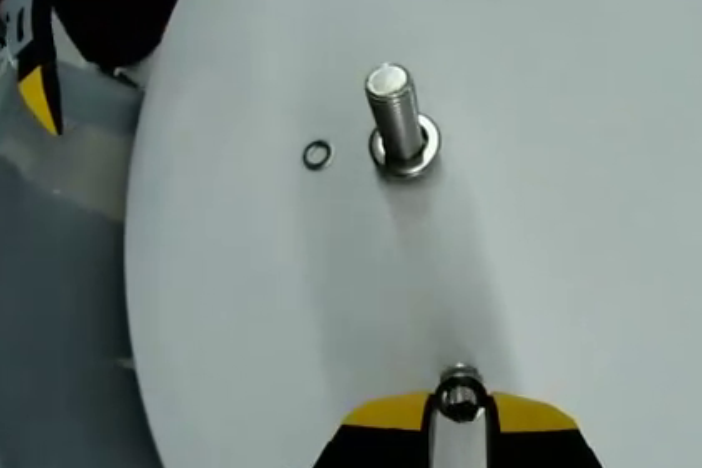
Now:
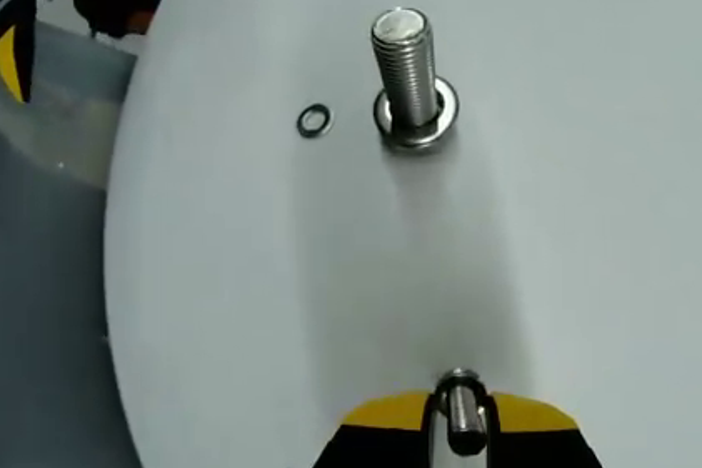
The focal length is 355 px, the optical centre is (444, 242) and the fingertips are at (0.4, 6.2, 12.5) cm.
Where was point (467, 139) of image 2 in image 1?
[451, 164]
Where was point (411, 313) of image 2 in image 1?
[409, 321]
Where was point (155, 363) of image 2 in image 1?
[177, 376]
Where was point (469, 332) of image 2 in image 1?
[461, 336]
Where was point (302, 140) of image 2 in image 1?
[306, 172]
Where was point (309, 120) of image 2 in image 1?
[312, 155]
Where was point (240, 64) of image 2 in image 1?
[244, 102]
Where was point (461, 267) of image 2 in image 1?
[450, 278]
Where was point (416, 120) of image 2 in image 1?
[405, 154]
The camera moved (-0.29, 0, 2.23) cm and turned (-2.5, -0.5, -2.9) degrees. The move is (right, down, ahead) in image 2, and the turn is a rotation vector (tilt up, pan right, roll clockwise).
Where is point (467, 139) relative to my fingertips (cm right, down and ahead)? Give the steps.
Same point in image 1: (451, 164)
Lens distortion: too large to triangulate
Estimated depth ≈ 15.5 cm
Right of the camera ≈ 1.0 cm
Down from the camera ≈ -4.7 cm
Offset = (right, down, depth) − fingertips = (1.0, -4.7, 15.5) − (0.4, 6.2, 12.5) = (0.6, -10.9, 3.0) cm
Between the fingers? no
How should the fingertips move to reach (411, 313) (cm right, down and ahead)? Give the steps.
Same point in image 1: (409, 321)
Lens distortion: small
Corrected for the turn = (409, 321) rotated by (2.5, 0.5, 2.9) degrees = (409, 303)
Disparity in y = 303 − 313 = -10 px
Pixels from centre = 303 − 242 = 61 px
Depth = (focal length × move down − pixels from centre × move ahead) ÷ disparity = (355 × 0 − 61 × 2.23) ÷ (-10) = (0 − 136.03) ÷ (-10) = -136.03 ÷ (-10) = 13.6 cm
Right of the camera = (x − centre x) × depth ÷ focal length = (411 − 444) × 13.6 ÷ 355 = -1.3 cm
Down from the camera = (y − centre y) × depth ÷ focal length = (313 − 242) × 13.6 ÷ 355 = 2.7 cm
Offset = (right, down, depth) − fingertips = (-1.3, 2.7, 13.6) − (0.4, 6.2, 12.5) = (-1.7, -3.5, 1.1) cm
Between the fingers? no
